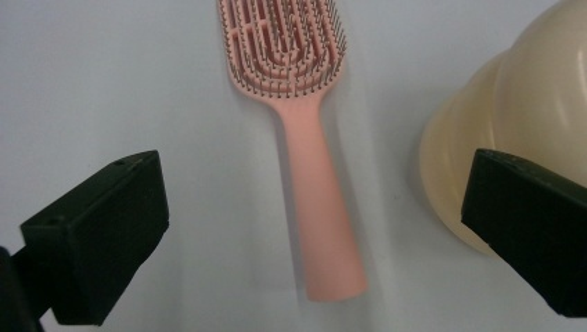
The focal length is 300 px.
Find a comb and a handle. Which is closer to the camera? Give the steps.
Comb: at (284, 33), depth ≈ 18.3 cm
Handle: at (331, 257), depth ≈ 14.2 cm
Depths: 14.2 < 18.3
Answer: handle
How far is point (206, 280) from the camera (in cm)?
16.6
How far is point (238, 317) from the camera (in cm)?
16.2
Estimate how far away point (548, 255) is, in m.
0.067
